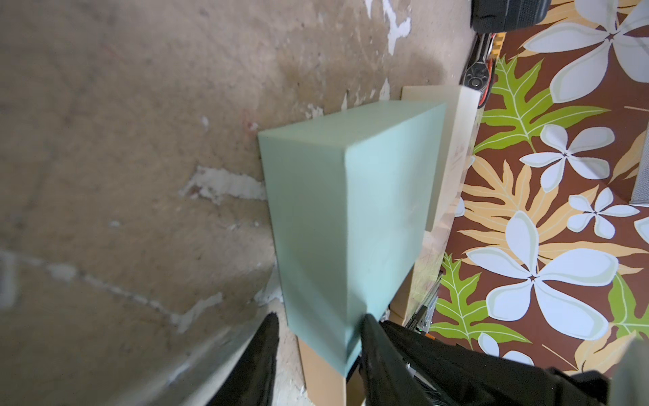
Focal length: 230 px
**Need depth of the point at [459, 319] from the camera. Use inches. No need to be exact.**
~25 inches

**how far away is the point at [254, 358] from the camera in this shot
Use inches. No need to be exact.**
~3 inches

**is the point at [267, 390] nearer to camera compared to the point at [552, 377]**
yep

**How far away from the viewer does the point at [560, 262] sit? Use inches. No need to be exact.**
~20 inches

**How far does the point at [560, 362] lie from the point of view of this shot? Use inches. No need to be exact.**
~20 inches

